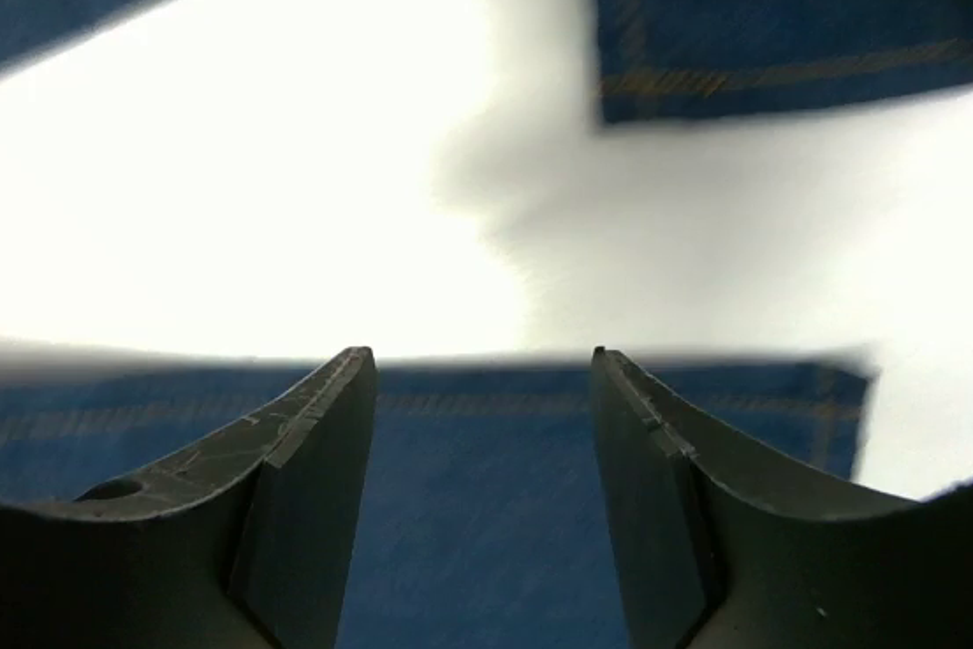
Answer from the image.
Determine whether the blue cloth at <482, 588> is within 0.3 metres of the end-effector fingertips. Yes.
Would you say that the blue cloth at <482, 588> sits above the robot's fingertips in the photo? No.
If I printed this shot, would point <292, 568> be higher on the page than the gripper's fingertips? No.
